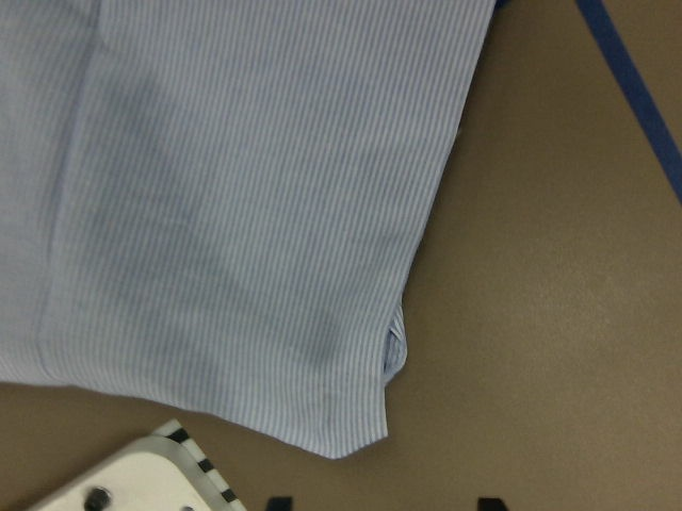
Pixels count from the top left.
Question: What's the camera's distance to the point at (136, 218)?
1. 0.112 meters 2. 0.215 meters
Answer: 2

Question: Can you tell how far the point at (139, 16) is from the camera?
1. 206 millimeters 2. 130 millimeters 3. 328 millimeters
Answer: 1

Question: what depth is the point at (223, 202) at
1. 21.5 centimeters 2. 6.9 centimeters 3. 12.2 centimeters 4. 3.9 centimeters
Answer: 1

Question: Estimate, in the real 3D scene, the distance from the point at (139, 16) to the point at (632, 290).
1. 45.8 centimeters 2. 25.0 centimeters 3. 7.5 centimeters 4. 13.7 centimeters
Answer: 2

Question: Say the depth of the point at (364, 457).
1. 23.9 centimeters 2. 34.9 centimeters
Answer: 1

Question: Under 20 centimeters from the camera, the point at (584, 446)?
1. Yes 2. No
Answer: 2

